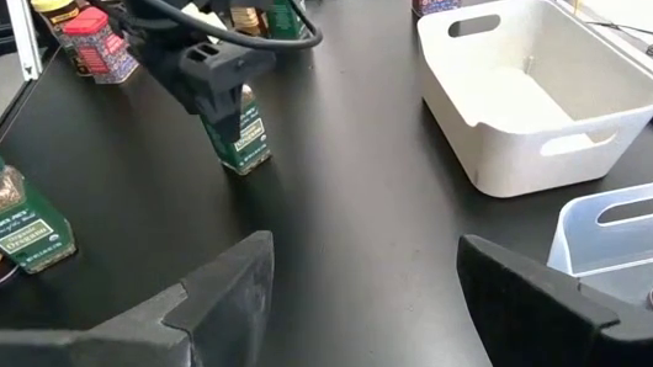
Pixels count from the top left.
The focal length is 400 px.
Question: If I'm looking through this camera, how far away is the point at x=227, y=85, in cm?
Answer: About 25.9 cm.

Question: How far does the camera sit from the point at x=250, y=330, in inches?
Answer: About 3.5 in.

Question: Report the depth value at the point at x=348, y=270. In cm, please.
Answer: About 31.4 cm.

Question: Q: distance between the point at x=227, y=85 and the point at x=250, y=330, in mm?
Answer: About 200 mm.

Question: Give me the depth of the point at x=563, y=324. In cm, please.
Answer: About 6.5 cm.

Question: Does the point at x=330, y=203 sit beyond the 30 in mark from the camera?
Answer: No.

